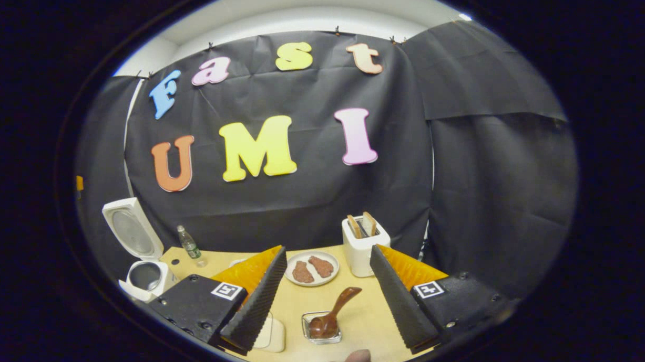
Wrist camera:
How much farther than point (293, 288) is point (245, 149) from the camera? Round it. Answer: 11 inches.
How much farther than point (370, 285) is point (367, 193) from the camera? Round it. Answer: 15 inches.
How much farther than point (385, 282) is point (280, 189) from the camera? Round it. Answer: 26 inches.
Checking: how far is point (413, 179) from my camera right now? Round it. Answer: 33 inches.
